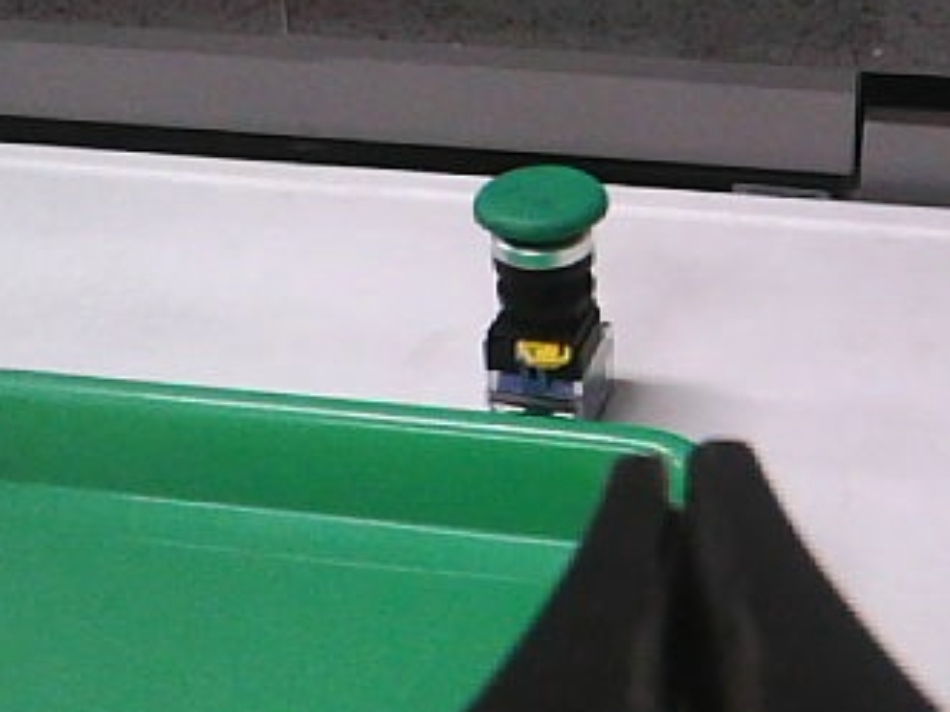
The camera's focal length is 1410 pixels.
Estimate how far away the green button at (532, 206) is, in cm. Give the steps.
Actual size ≈ 3.7 cm
Endpoints: (475, 206), (607, 206)
Size in the image = 607 − 475 = 132 px
Distance = focal length × actual size / size in the image = 1410 × 3.7 / 132 = 39.5 cm
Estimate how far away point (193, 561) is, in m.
0.38
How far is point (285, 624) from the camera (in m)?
0.36
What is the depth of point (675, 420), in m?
0.43
